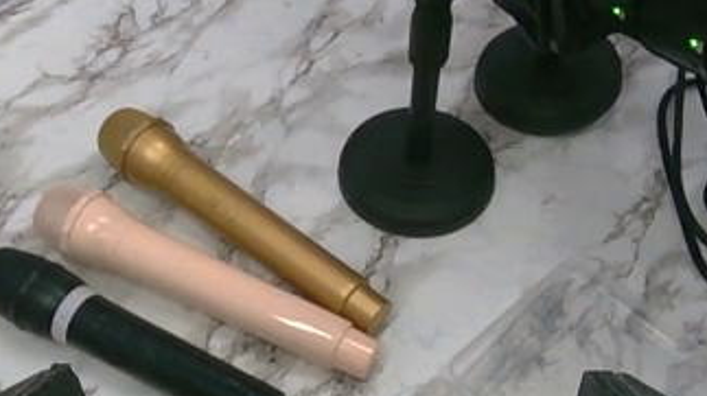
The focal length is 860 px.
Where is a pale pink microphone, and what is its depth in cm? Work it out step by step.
Pixel: (86, 224)
Edges: (39, 201), (369, 373)
Apparent span = sqrt((369 - 39)^2 + (373 - 201)^2) = 372 px
Physical span ≈ 23.4 cm
Depth = focal length * physical span / apparent span = 860 * 23.4 / 372 = 54.1 cm
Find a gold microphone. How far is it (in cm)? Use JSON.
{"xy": [138, 145], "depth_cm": 56.6}
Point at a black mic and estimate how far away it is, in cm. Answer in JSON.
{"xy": [38, 294], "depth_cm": 50.3}
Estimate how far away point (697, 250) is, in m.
0.575
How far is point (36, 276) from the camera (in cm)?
50.7
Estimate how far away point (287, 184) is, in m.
0.604
